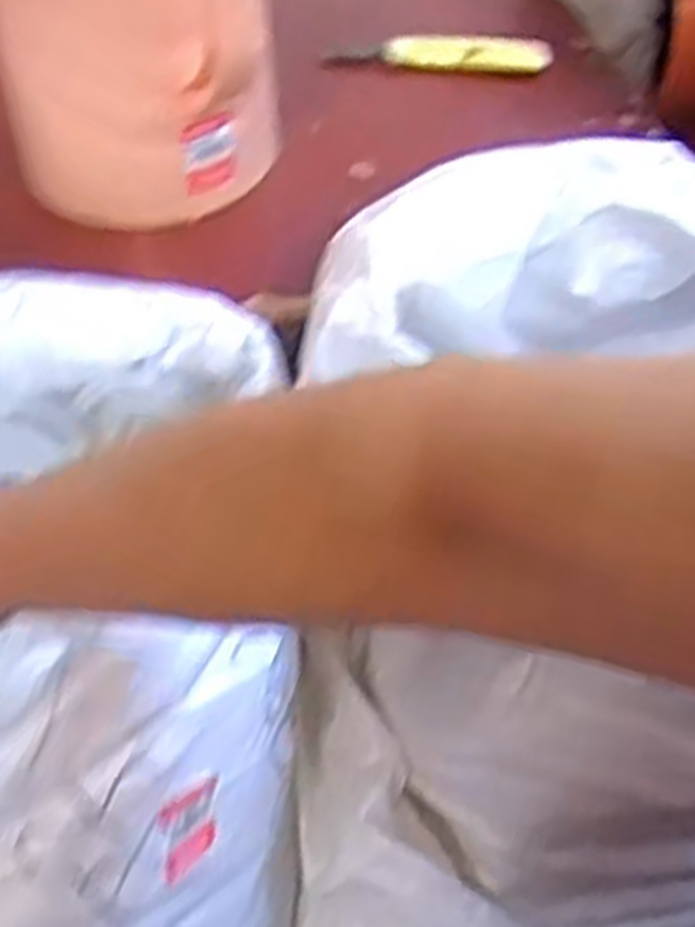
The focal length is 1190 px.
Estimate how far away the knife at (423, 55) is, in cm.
74.9
